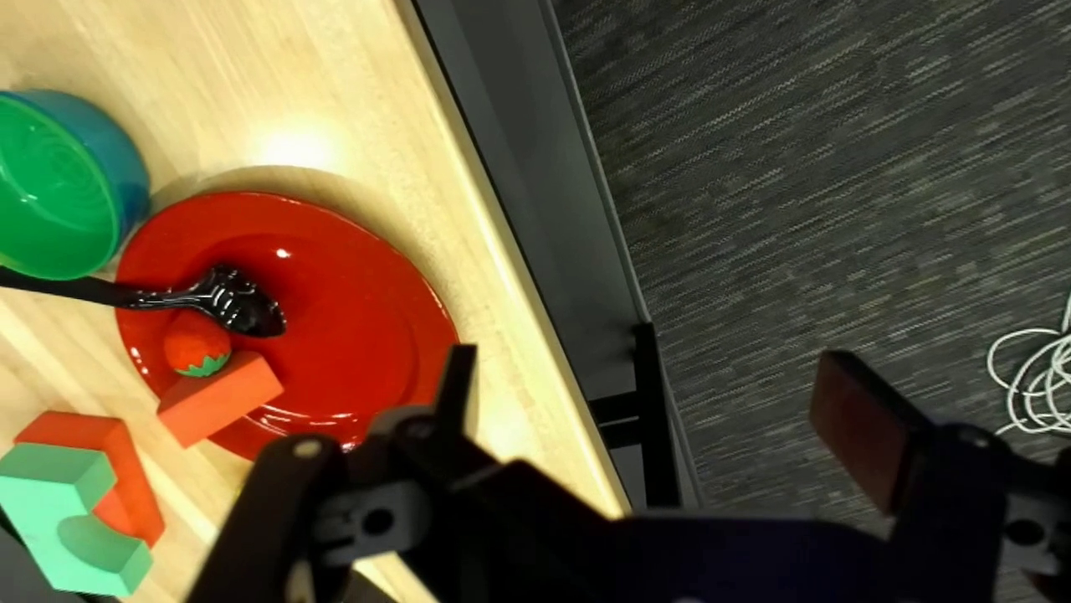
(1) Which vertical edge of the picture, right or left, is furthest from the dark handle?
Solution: right
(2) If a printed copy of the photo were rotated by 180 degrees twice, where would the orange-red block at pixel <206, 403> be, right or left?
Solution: left
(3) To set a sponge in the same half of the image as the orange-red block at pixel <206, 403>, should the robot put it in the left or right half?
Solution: left
